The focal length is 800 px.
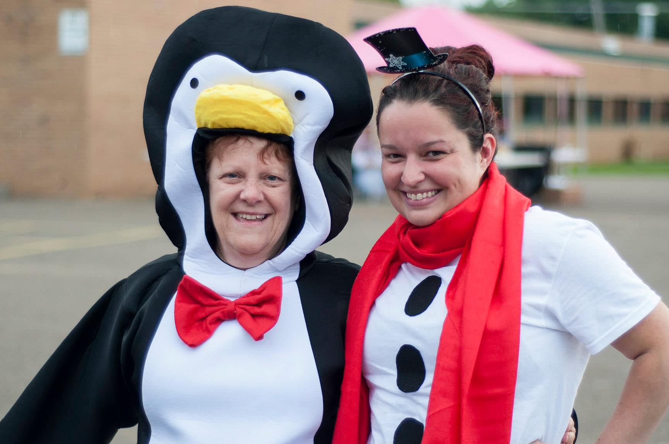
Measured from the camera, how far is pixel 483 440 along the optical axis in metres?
1.81

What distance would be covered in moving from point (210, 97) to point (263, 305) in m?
0.54

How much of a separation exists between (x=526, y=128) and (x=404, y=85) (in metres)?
29.5

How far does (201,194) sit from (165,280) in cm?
26

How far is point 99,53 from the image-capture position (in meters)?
14.9

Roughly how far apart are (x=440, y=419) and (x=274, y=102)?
878 mm

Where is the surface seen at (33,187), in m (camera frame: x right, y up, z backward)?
(-5.70, 0.66, -15.23)

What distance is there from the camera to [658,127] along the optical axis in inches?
1481

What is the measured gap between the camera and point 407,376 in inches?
75.1

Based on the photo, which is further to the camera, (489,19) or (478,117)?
(489,19)

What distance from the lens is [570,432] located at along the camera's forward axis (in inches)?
79.1

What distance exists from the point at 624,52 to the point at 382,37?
120 feet

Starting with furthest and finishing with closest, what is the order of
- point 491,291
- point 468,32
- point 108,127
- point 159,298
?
point 108,127 → point 468,32 → point 159,298 → point 491,291

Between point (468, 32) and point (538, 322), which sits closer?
point (538, 322)

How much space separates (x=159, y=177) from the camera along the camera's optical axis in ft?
7.20

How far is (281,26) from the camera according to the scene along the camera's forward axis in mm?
2137

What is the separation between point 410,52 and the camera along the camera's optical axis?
6.60 feet

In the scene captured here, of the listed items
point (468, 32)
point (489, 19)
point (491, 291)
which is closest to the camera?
point (491, 291)

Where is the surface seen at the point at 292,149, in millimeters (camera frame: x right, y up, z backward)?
(-110, 192, -2109)

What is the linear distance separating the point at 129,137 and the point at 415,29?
14.2 meters

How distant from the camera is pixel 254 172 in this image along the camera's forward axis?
207 cm

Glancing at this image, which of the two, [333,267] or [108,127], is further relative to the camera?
[108,127]

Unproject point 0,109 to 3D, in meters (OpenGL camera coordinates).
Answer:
(-6.28, 2.12, -15.19)
